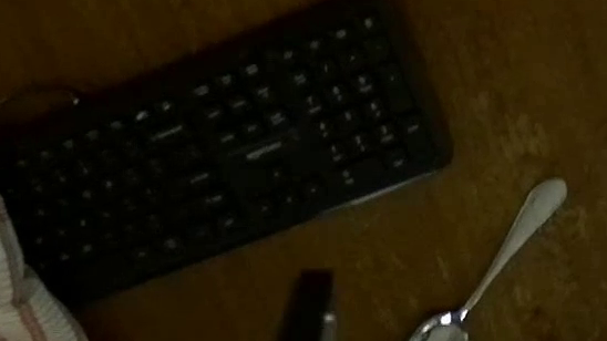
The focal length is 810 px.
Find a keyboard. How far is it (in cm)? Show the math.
Location: (284, 123)
Endpoints: (181, 59), (254, 239)
Apparent span = sqrt((254 - 181)^2 + (239 - 59)^2) = 194 px
True span ≈ 13.7 cm
Distance from the camera = focal length * true span / apparent span = 810 * 13.7 / 194 = 57.2 cm
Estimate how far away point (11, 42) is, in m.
0.558
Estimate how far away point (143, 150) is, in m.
0.562
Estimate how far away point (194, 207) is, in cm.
58.2
